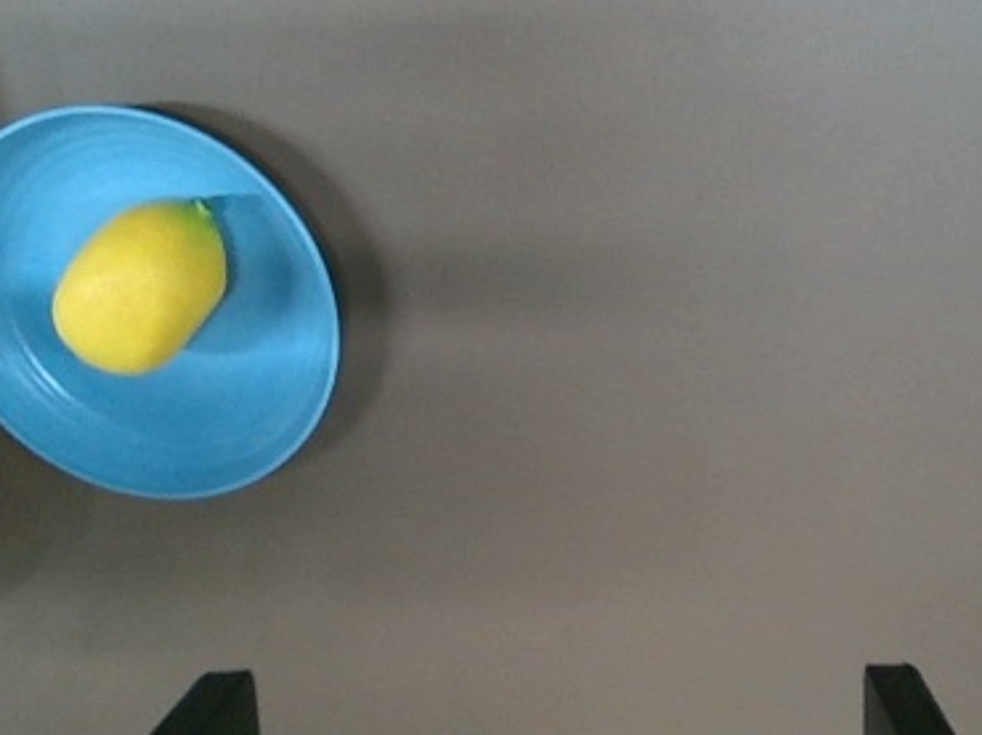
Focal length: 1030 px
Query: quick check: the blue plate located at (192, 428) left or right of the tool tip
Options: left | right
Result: left
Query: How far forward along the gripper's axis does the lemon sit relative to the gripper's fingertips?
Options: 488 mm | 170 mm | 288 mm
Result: 288 mm
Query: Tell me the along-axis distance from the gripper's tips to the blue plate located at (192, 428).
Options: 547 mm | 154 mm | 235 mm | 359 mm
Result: 359 mm
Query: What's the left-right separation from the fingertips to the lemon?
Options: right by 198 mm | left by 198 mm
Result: left by 198 mm
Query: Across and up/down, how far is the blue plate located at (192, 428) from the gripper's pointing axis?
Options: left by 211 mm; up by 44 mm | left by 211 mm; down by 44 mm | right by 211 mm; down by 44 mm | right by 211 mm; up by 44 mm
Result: left by 211 mm; down by 44 mm
